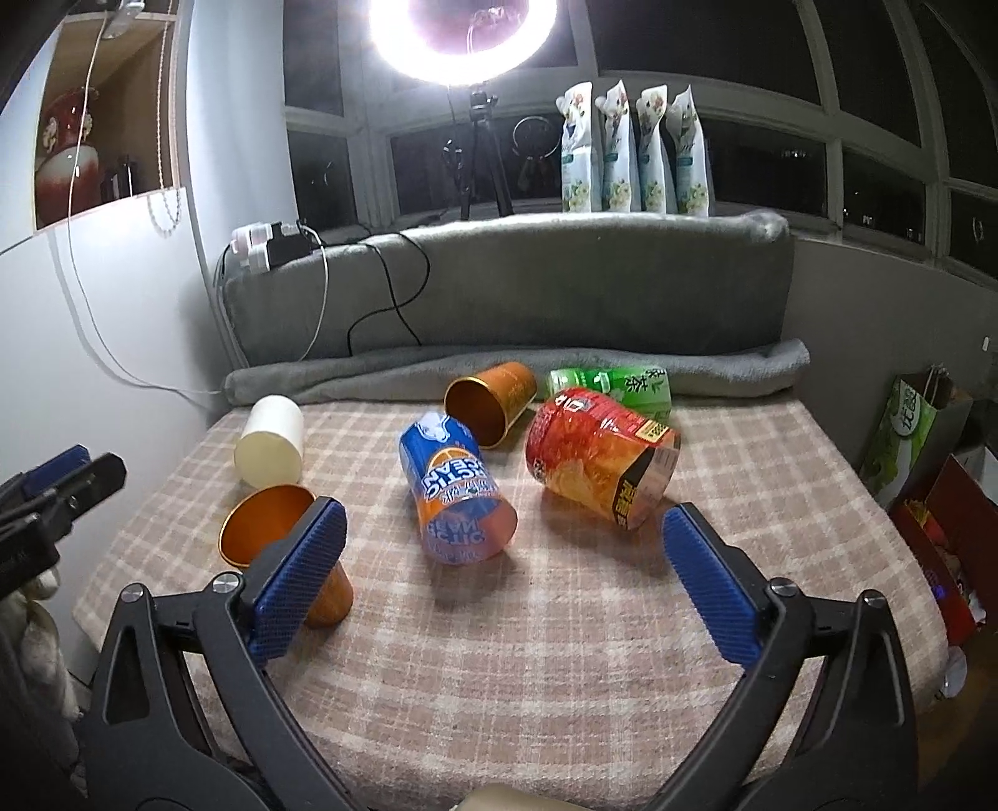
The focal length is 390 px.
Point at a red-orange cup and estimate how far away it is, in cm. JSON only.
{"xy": [599, 462], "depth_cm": 24.3}
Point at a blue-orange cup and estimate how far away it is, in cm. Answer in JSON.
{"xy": [456, 493], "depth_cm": 23.1}
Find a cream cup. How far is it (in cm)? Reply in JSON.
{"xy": [270, 450], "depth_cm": 32.0}
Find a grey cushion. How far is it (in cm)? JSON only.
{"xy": [512, 294], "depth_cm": 44.2}
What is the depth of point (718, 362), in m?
0.382
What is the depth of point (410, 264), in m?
0.441
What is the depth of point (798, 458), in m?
0.285
